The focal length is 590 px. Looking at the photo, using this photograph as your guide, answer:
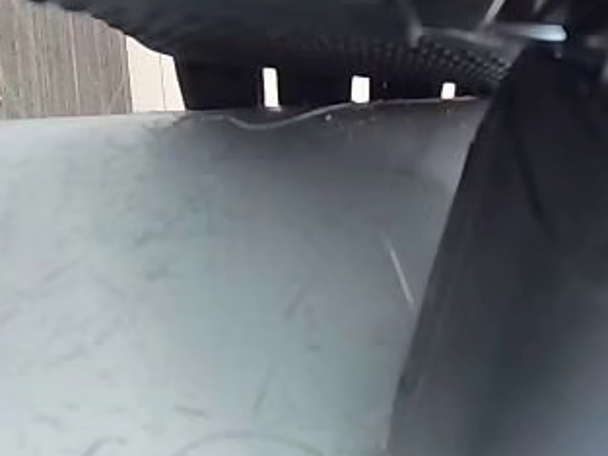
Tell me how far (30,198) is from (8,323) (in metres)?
0.02

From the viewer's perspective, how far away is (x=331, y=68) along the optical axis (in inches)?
3.93

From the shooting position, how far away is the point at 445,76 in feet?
0.32

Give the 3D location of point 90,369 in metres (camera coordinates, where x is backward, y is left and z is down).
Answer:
(-0.094, 0.030, 0.021)

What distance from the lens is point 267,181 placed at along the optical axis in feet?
0.32

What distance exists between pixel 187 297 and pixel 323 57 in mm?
43

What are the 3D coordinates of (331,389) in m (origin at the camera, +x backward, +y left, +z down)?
(-0.089, -0.004, 0.024)

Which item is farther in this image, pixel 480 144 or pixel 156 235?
pixel 156 235

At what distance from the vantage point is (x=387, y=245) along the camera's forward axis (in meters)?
0.09

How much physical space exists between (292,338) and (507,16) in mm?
55

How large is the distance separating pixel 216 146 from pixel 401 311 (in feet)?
0.13

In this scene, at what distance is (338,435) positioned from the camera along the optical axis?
88 mm

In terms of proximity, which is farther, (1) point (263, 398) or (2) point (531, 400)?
(1) point (263, 398)

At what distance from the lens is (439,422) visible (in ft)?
0.22

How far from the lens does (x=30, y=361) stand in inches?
3.81

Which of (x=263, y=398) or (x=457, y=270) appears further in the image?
(x=263, y=398)

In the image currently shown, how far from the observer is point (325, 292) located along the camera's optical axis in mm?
91

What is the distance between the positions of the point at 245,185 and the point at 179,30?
0.03 meters

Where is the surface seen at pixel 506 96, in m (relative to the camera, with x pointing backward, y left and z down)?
(-0.061, -0.022, -0.014)

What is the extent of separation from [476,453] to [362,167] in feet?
0.16

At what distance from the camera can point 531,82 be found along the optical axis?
2.26 inches
